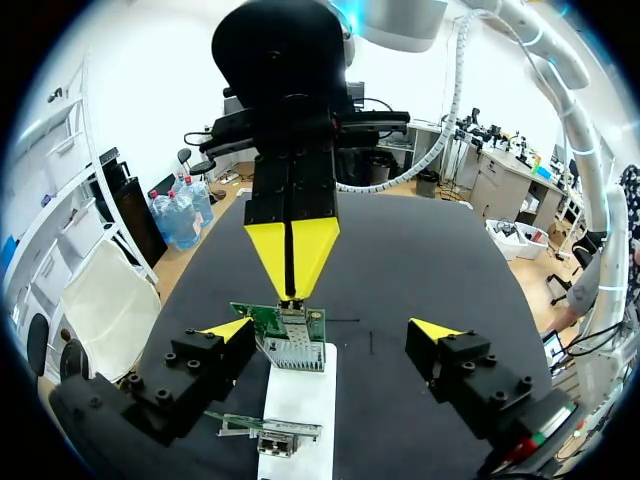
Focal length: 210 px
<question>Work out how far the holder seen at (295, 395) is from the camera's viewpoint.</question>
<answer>I'd estimate 193 millimetres.</answer>
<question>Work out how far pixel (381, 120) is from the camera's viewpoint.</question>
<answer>I'd estimate 109 millimetres.</answer>
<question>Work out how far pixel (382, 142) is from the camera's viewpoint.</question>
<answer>I'd estimate 2249 millimetres.</answer>
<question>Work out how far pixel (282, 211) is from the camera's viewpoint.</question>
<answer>I'd estimate 101 millimetres.</answer>
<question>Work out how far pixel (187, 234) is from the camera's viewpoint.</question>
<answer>I'd estimate 1457 millimetres.</answer>
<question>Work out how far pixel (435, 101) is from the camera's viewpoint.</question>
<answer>I'd estimate 1979 millimetres.</answer>
